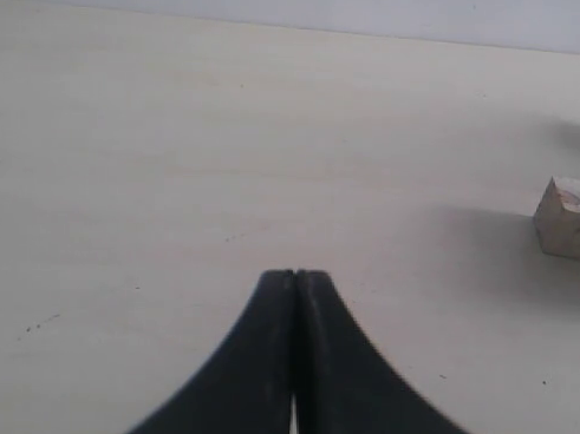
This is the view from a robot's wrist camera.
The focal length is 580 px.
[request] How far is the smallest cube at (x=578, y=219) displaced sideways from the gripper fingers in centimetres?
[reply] right by 18.2
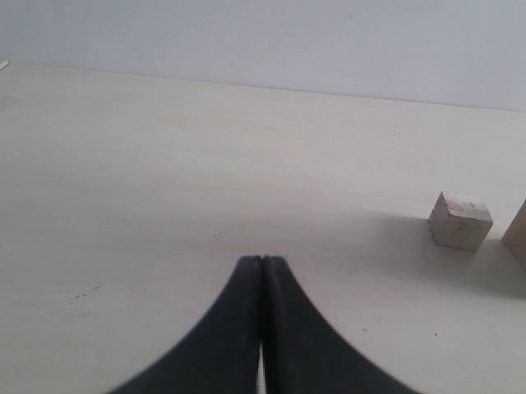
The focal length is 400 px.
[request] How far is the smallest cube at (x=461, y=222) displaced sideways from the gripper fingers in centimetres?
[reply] right by 18.4
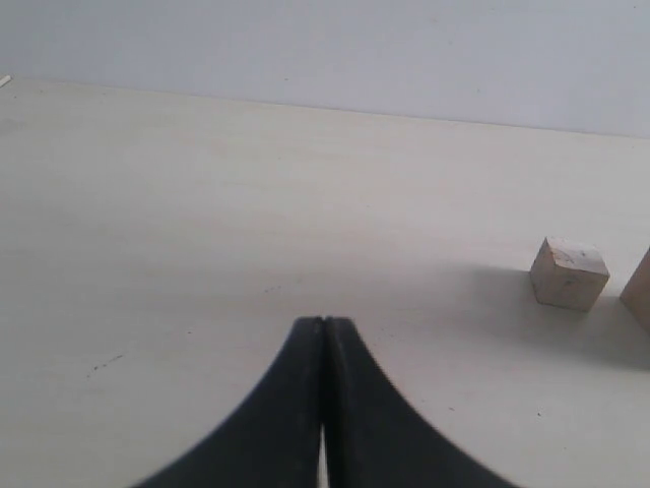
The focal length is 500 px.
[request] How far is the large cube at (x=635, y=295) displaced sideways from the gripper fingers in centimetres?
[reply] right by 24.4
